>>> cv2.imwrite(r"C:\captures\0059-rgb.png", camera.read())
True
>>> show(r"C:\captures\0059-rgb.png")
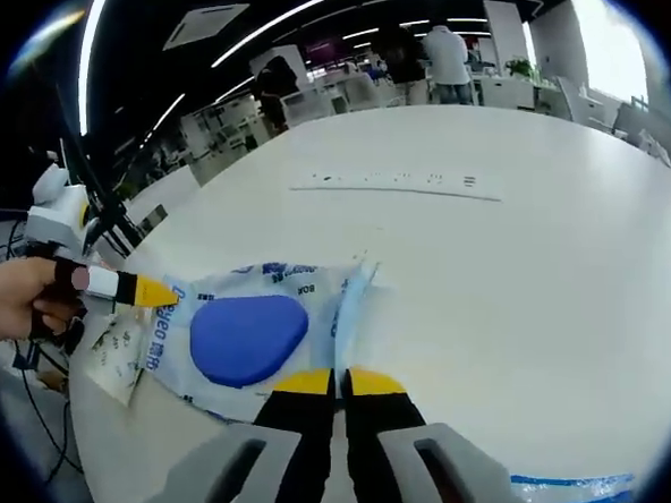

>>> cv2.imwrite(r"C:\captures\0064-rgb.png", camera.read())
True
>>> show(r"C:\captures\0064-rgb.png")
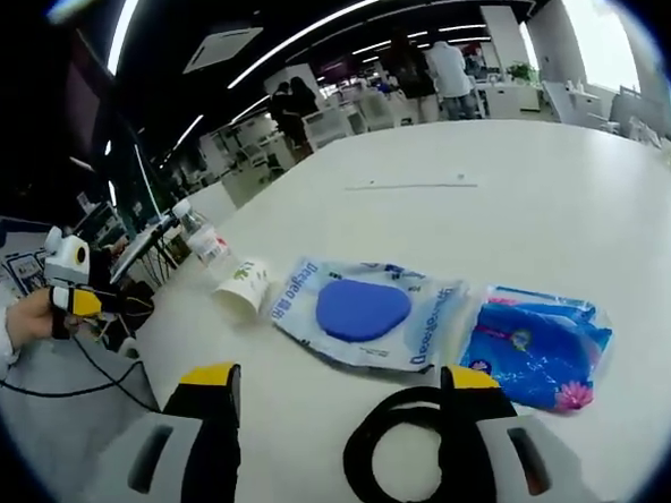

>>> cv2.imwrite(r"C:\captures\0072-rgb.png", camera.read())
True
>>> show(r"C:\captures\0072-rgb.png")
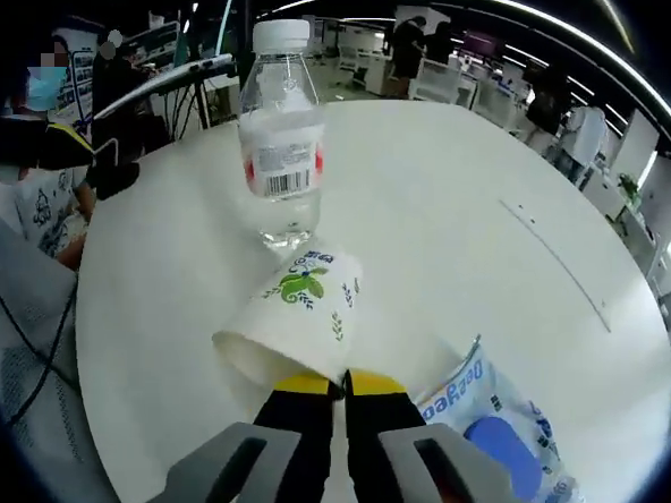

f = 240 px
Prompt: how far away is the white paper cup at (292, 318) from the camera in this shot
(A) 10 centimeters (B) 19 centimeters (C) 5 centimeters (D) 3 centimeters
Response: A

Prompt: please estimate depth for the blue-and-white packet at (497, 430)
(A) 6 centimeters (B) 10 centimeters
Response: B

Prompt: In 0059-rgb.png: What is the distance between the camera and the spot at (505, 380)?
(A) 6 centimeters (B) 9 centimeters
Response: B

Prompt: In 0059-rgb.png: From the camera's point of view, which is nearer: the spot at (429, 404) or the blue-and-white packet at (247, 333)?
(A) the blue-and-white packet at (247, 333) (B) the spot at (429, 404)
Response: B

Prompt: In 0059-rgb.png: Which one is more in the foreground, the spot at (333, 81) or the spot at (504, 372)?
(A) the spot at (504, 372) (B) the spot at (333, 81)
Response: A

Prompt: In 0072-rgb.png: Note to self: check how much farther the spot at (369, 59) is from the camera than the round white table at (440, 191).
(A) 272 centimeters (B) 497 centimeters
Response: A

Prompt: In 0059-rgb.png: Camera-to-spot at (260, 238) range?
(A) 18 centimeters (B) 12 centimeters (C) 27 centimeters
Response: C

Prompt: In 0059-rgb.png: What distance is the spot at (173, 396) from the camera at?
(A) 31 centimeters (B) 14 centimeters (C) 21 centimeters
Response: B

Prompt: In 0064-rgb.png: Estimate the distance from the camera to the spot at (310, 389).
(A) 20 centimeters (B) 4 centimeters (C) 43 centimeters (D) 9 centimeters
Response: A

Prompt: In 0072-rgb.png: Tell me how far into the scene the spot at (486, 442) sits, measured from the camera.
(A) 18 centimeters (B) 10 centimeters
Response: B

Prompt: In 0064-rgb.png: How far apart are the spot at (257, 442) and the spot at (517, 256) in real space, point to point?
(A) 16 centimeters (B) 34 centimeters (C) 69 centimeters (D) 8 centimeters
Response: B

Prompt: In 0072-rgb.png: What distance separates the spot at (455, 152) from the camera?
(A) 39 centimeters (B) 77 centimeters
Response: A

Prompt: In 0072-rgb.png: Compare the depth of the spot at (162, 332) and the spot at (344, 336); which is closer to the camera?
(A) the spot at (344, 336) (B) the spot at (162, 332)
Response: A

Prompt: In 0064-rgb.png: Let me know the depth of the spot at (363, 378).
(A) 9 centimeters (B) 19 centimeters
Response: B

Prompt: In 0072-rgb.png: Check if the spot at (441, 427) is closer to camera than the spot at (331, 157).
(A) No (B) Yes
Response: B

